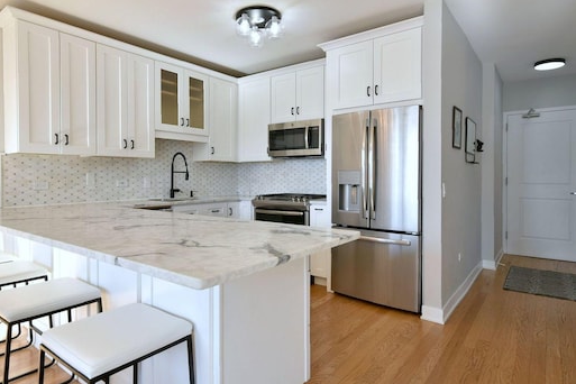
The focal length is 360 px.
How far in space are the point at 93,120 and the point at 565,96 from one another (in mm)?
5660

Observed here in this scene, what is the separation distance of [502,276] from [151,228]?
405 centimetres

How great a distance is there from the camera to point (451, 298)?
3191 millimetres

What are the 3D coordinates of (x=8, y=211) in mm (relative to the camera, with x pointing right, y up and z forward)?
(-1903, -133, 2372)

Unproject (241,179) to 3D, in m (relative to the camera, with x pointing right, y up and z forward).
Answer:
(-0.65, 0.18, 5.03)

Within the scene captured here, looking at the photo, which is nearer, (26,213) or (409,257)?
(26,213)

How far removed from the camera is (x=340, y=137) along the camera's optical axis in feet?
11.0

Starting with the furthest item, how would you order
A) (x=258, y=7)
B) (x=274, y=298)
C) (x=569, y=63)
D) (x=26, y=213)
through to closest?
(x=569, y=63) → (x=258, y=7) → (x=26, y=213) → (x=274, y=298)

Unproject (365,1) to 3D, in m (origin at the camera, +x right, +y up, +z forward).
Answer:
(0.58, 1.45, 2.78)

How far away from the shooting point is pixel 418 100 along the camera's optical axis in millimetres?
2954

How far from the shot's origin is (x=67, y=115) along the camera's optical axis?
288 cm

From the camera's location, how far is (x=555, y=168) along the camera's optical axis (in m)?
5.03

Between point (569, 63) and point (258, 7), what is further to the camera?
point (569, 63)

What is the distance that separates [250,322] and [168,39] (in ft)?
10.0

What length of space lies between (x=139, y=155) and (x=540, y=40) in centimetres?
407

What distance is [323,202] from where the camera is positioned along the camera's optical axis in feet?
11.8

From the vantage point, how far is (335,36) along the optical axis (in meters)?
3.44

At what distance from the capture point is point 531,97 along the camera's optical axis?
5155 mm

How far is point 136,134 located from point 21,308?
2.19 metres

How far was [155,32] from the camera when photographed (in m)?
3.27

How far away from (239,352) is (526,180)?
5.25m

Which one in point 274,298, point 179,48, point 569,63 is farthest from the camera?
point 569,63
